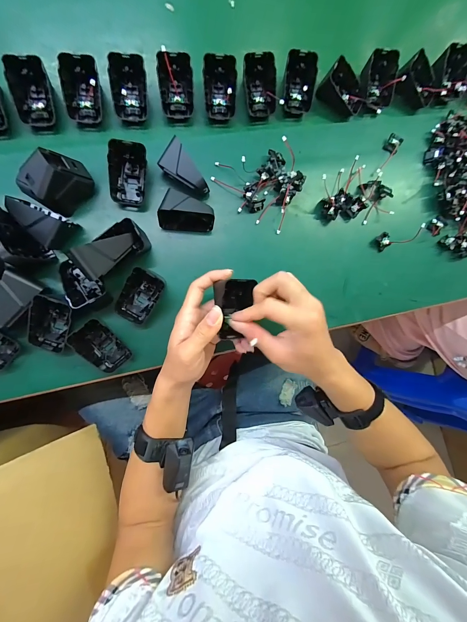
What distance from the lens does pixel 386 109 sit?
0.443 metres

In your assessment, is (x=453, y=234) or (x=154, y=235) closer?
(x=154, y=235)

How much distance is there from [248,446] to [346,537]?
0.184m

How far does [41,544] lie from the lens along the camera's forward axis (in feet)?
1.083

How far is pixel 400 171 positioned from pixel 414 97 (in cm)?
12.9

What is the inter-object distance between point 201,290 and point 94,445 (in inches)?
11.38

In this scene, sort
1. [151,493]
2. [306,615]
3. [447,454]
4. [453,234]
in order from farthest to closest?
[447,454]
[453,234]
[151,493]
[306,615]

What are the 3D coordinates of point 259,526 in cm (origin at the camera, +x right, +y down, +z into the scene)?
(2.9, 23.7, 29.8)

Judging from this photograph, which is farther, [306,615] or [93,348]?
[93,348]

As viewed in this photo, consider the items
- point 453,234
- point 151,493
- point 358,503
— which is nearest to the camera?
point 358,503

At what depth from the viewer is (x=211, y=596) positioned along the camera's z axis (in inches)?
9.44

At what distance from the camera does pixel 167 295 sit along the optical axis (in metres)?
0.369

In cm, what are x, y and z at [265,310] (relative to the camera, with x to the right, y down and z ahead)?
(3.2, -0.1, 27.3)

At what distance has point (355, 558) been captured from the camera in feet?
0.749

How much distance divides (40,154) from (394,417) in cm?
53.0

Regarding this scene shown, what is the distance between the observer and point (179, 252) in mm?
373

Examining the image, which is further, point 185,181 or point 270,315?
point 185,181

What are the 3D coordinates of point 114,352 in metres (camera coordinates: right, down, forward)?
(-0.155, 0.054, 0.353)

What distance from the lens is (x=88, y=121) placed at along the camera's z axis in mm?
352

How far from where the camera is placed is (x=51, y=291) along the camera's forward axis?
13.27 inches

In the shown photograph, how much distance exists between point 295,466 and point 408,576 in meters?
0.146

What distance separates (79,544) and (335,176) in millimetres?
618

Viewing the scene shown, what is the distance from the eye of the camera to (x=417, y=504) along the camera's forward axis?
28.7cm
